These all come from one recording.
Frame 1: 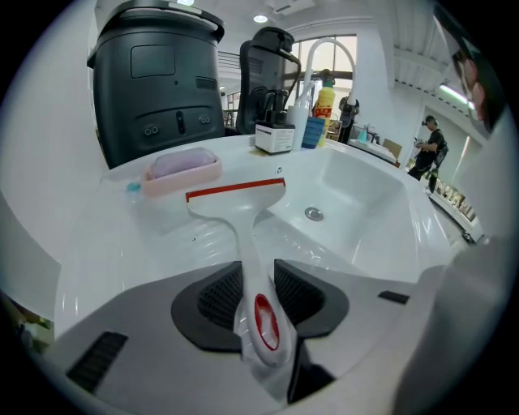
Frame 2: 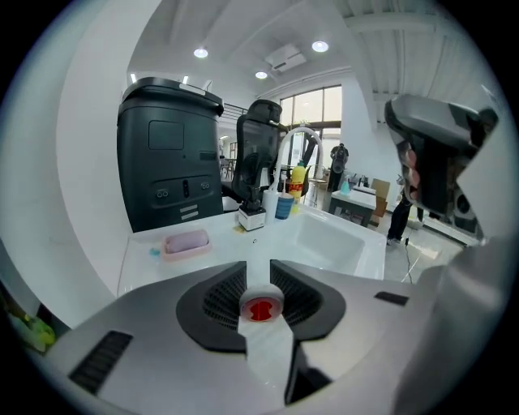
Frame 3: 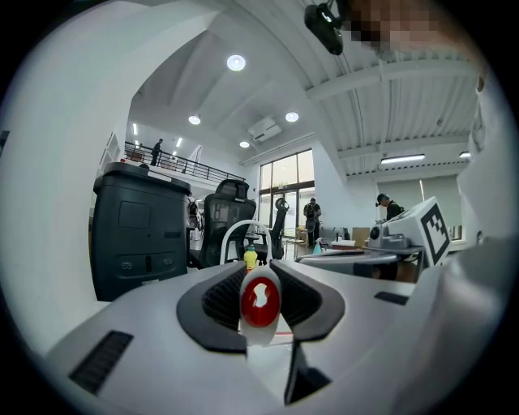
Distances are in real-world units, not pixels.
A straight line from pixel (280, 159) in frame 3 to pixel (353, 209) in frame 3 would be 425.6 centimeters long.
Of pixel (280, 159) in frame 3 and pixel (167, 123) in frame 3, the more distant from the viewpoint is pixel (280, 159) in frame 3.
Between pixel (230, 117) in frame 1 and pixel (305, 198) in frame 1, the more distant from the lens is pixel (230, 117) in frame 1.
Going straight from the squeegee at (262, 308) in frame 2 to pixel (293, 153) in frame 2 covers 638.3 centimeters.
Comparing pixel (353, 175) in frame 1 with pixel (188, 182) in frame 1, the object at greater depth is pixel (353, 175) in frame 1.
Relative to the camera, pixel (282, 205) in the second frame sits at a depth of 44.0 centimeters.
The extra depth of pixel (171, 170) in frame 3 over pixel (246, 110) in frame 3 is 76.6 centimeters.
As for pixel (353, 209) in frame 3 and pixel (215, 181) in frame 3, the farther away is pixel (215, 181) in frame 3.
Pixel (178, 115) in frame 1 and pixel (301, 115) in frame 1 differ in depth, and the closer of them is pixel (301, 115) in frame 1.
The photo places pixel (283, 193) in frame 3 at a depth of 606.8 centimeters.
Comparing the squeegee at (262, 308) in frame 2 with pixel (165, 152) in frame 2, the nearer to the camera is the squeegee at (262, 308) in frame 2.
